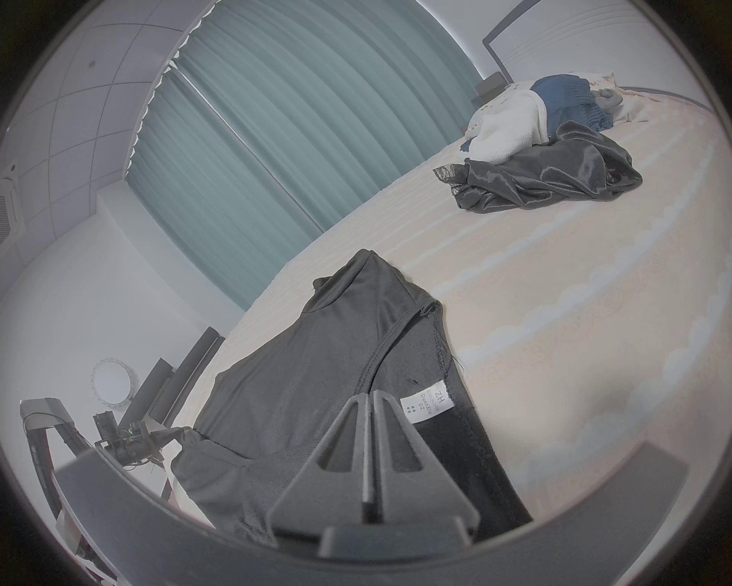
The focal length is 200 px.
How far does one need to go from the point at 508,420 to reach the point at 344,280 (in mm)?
261

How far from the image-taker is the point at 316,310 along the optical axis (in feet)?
1.065

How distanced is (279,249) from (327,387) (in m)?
1.864

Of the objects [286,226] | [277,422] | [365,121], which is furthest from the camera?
[286,226]

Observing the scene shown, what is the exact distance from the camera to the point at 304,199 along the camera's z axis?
58.50 inches

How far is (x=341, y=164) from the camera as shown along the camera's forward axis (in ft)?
4.267

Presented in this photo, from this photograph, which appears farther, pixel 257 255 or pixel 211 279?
pixel 211 279

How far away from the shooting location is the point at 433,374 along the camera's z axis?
4.99 inches

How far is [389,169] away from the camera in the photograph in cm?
129.0

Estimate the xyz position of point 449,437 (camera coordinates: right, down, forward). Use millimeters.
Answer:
(45, 76, 85)

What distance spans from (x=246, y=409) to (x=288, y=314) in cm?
24.3

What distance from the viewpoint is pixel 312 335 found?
278 millimetres

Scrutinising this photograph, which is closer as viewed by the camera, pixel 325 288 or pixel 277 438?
pixel 277 438

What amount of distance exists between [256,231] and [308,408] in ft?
6.355

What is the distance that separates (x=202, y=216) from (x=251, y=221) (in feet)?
2.057

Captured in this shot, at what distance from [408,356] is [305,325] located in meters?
0.211

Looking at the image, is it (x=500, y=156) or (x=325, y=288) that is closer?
(x=500, y=156)

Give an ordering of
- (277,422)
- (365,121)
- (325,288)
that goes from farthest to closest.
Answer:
(365,121) → (325,288) → (277,422)

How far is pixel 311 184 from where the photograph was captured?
4.617 feet

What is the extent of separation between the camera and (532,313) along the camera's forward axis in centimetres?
10.8

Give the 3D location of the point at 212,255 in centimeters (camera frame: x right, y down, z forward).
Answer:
(-174.6, -42.8, 188.4)

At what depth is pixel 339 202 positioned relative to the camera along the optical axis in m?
1.476

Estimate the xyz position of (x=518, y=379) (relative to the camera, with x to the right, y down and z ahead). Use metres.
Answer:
(0.087, 0.049, 0.089)
